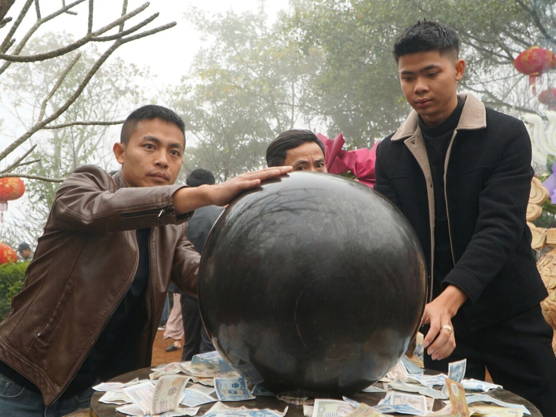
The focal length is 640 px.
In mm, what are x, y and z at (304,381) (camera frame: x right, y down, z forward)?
(81, 521, 1943)

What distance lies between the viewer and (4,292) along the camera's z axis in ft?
37.9

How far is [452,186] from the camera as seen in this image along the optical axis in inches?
109

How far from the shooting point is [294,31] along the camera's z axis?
74.4 ft

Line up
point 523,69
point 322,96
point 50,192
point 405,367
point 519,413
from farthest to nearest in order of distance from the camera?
1. point 322,96
2. point 50,192
3. point 523,69
4. point 405,367
5. point 519,413

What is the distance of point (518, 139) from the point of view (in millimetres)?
2695

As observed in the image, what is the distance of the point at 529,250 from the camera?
2798 mm

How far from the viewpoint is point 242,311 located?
192 cm

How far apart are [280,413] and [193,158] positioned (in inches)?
1260

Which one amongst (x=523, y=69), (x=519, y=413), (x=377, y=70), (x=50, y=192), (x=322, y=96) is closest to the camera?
(x=519, y=413)

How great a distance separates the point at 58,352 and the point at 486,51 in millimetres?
17949

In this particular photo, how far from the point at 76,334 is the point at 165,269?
0.47 meters

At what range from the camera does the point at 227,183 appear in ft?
7.08

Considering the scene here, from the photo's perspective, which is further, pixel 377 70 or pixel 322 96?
pixel 322 96

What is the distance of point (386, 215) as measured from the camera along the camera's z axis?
6.66 ft

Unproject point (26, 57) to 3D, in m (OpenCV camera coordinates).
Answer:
(-0.59, -0.36, 1.50)

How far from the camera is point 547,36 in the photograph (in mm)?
16003

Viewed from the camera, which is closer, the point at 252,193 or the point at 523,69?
the point at 252,193

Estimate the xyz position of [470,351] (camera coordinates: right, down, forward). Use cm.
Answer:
(85, 63, 283)

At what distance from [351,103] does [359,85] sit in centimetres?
442

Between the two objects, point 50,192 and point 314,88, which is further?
point 314,88

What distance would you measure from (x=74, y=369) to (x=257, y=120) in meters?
30.0

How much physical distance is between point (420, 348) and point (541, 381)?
590 mm
